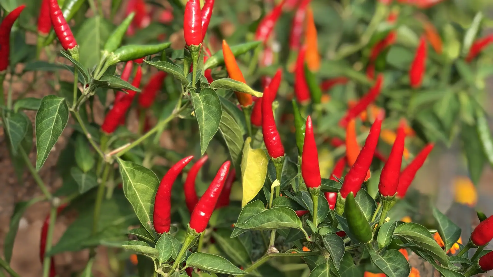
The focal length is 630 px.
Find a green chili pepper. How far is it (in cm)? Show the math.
Pixel: (135, 52)
Opposite edges: (108, 59), (170, 44)
Size in pixels = sqrt((170 - 108)^2 + (59 - 44)^2) = 64 px
Real size: about 4.1 cm
Distance = focal length * real size / size in pixels = 630 * 4.1 / 64 = 40.4 cm
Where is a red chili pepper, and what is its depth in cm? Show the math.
Pixel: (362, 160)
Opposite edges: (345, 197), (383, 115)
Size in pixels = sqrt((383 - 345)^2 + (197 - 115)^2) = 90 px
Real size: about 5.3 cm
Distance = focal length * real size / size in pixels = 630 * 5.3 / 90 = 37.1 cm
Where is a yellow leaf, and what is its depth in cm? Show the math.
Pixel: (253, 170)
Opposite edges: (247, 203), (251, 138)
Size in pixels = sqrt((251 - 247)^2 + (203 - 138)^2) = 65 px
Real size: about 4.0 cm
Distance = focal length * real size / size in pixels = 630 * 4.0 / 65 = 38.8 cm
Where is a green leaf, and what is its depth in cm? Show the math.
Pixel: (139, 191)
Opposite edges: (130, 161), (153, 233)
Size in pixels = sqrt((153 - 130)^2 + (233 - 161)^2) = 76 px
Real size: about 4.9 cm
Distance = focal length * real size / size in pixels = 630 * 4.9 / 76 = 40.6 cm
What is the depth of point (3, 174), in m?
0.563
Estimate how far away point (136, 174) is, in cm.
41.6
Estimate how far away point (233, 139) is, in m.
0.423
